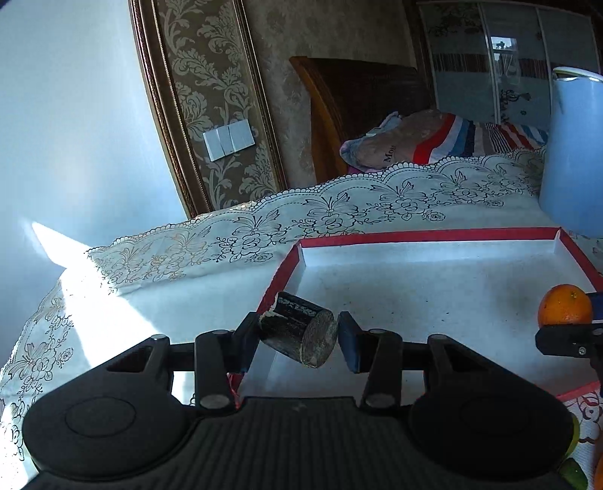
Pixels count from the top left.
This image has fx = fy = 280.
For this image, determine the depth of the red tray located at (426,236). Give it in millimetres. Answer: About 266 millimeters.
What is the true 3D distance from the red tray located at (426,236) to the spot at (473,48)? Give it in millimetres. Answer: About 3583 millimeters.
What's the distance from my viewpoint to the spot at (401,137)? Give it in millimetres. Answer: About 1057 millimeters.
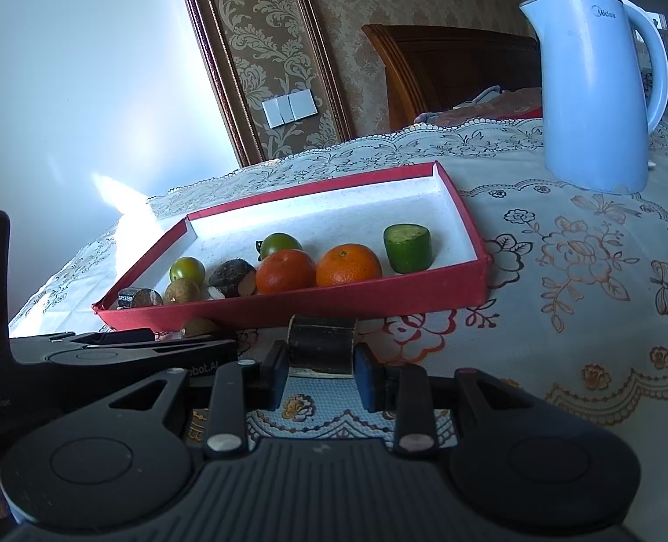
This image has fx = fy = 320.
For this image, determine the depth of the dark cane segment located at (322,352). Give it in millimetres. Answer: About 136 millimeters.
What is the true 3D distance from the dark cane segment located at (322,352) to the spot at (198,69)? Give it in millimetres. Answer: About 951 millimeters.
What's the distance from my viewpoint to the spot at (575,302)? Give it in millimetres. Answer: About 160 millimeters.
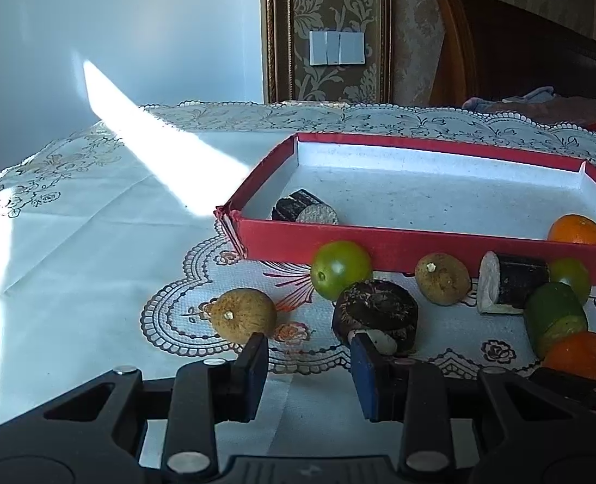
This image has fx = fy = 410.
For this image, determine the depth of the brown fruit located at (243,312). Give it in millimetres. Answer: About 180 millimeters.
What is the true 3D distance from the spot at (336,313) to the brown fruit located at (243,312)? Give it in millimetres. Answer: About 43 millimeters.
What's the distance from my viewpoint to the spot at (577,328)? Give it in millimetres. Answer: About 157 millimeters.
